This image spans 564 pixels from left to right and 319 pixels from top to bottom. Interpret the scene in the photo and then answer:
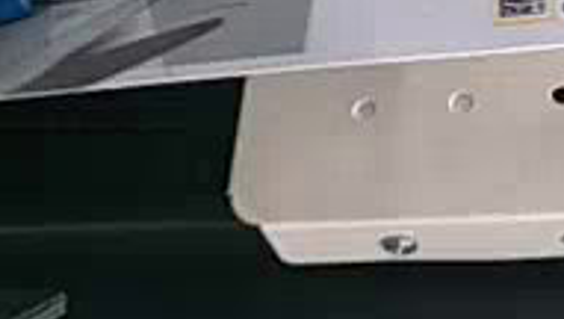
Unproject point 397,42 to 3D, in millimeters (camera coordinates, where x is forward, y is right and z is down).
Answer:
(106, 20, -20)

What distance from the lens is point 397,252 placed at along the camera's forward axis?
189 mm

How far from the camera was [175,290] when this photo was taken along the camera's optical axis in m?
0.226

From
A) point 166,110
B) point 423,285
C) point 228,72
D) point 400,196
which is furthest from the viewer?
point 166,110

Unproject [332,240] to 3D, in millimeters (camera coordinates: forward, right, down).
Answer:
(190, 15, 24)

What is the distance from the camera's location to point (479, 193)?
172 mm

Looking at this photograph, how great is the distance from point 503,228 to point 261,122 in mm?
79

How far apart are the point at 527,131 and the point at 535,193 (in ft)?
0.063

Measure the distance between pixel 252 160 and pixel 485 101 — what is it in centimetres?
7.2

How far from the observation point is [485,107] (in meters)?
0.183

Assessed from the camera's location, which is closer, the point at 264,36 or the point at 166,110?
the point at 264,36

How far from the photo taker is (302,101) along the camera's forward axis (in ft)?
0.659

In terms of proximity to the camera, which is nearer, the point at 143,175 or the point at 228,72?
the point at 228,72

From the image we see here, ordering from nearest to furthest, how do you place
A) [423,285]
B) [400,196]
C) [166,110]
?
[400,196]
[423,285]
[166,110]

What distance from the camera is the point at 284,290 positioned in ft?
0.702

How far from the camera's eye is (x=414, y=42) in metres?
0.105

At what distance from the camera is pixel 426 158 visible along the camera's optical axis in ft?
0.594

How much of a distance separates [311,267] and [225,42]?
4.44 inches

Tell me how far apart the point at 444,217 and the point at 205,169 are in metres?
0.078

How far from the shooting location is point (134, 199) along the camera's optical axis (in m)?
0.210

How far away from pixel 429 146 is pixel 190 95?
8.6cm

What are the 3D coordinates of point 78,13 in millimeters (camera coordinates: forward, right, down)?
(142, -44, -32)

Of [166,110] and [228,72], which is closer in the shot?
[228,72]
